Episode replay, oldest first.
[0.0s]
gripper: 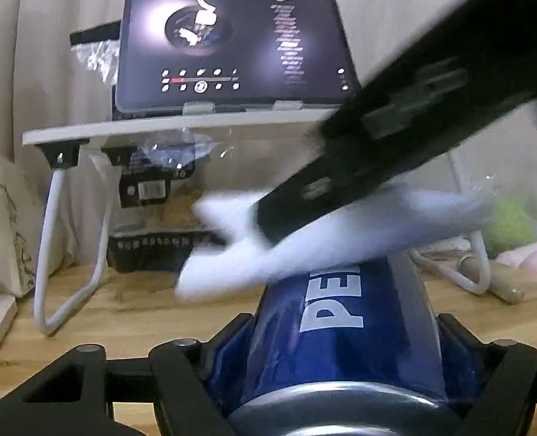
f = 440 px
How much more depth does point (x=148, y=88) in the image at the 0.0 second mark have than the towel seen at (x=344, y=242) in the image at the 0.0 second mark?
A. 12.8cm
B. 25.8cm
B
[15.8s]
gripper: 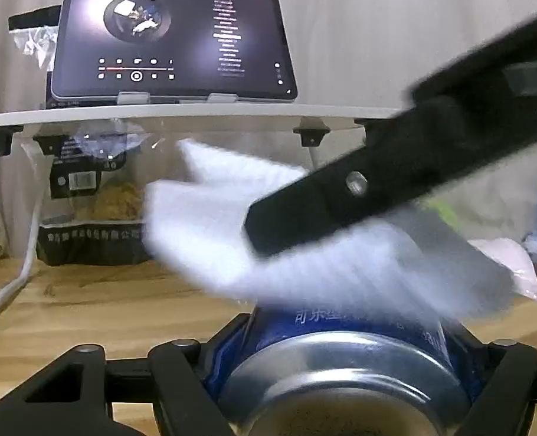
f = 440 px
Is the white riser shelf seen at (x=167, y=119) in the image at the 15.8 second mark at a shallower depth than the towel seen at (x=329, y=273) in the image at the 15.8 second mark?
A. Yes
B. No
B
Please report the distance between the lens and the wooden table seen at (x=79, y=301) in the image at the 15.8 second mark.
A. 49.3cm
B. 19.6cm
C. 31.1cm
A
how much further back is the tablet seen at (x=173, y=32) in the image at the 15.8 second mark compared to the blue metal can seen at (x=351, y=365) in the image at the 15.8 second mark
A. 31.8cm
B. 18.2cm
A
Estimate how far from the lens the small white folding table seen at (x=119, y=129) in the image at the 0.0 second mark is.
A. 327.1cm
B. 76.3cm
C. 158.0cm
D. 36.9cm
D
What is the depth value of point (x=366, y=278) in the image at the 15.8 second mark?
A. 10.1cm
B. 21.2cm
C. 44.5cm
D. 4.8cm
A
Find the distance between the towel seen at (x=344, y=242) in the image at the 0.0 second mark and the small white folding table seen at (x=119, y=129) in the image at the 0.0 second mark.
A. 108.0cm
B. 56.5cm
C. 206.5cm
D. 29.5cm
D
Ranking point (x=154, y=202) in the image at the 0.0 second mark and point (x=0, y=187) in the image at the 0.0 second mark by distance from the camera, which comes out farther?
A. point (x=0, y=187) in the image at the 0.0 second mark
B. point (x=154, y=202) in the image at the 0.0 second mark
B
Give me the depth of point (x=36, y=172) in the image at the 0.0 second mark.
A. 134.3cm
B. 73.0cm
B
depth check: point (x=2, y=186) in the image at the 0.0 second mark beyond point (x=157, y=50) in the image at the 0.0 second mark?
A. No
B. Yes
B
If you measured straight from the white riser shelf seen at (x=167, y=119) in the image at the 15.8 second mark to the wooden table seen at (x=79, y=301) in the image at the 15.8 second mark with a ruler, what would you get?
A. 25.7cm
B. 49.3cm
A
